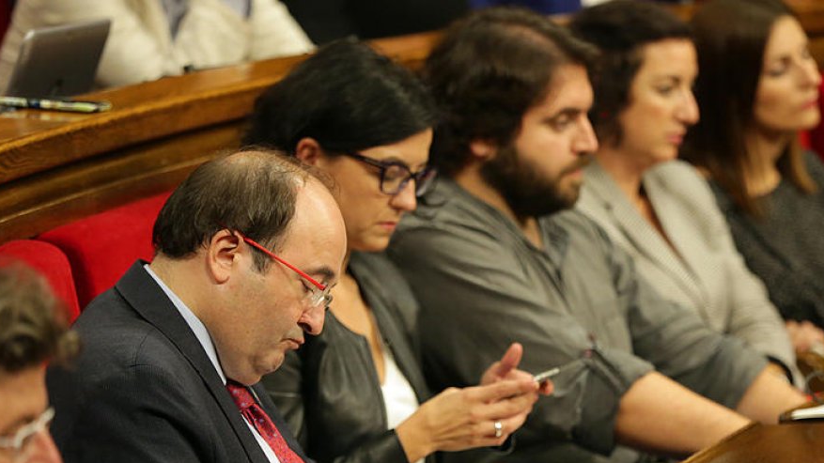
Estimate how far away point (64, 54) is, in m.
5.090
